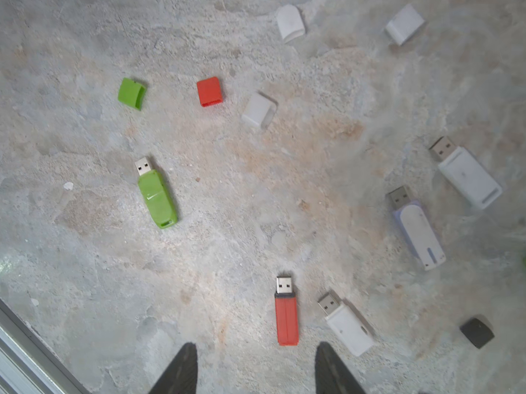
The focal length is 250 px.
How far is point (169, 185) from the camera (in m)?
0.209
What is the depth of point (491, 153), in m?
0.177
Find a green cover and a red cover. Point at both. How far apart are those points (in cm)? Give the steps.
Green cover: at (132, 93), depth ≈ 19.9 cm
Red cover: at (209, 90), depth ≈ 19.2 cm
Offset across the image ≈ 6.3 cm
Depth offset = 19.9 - 19.2 = 0.7 cm
Straight-line distance = √(offset across the image² + depth offset²) = √(6.3² + 0.7²) = 6.3 cm
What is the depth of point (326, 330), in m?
0.203
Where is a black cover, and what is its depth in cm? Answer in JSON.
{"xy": [477, 332], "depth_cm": 18.3}
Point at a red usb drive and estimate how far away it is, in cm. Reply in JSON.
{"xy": [286, 315], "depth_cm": 19.8}
